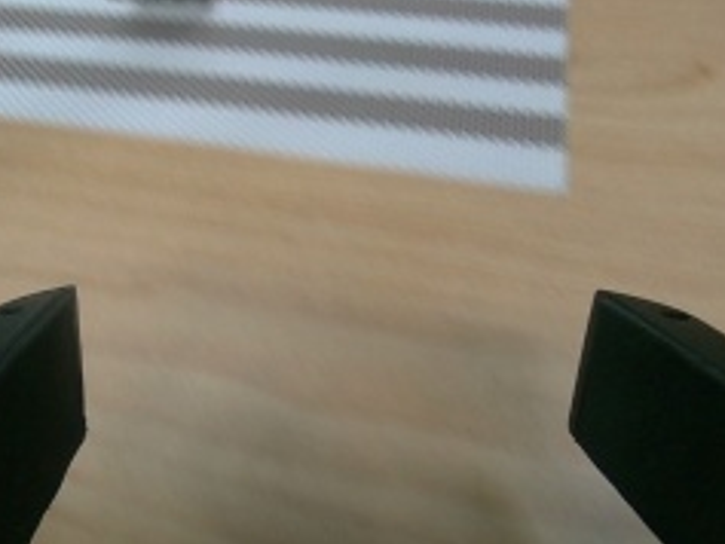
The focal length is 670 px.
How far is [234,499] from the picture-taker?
0.12 meters

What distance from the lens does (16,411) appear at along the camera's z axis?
0.07m

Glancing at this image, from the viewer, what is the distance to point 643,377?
8.9cm

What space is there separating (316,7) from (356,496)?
0.14m

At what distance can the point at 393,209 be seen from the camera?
15.9cm

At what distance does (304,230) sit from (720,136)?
103 millimetres

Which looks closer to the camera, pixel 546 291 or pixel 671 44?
pixel 546 291

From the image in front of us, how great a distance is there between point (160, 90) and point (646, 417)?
0.15m

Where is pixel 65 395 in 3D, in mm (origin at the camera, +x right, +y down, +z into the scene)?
(-41, 17, 86)

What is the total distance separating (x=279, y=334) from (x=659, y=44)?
0.13 meters

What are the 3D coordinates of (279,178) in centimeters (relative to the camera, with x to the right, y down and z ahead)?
(-2.1, -2.3, 16.3)

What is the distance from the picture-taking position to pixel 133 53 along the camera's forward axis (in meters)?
0.19

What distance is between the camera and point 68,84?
0.593 feet

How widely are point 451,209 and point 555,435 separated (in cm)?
5.6

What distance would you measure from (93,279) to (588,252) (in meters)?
0.11

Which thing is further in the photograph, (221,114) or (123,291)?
(221,114)

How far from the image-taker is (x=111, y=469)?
0.396 feet

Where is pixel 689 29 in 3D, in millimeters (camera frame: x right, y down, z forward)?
(87, -66, 198)

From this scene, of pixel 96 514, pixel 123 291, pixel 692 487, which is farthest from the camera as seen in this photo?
pixel 123 291

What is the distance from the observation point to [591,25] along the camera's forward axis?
19.8 centimetres

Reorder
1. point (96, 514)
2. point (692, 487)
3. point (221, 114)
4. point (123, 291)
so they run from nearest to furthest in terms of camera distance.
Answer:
point (692, 487) → point (96, 514) → point (123, 291) → point (221, 114)

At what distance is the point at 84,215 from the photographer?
0.15 metres

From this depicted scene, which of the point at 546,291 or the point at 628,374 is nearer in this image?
the point at 628,374
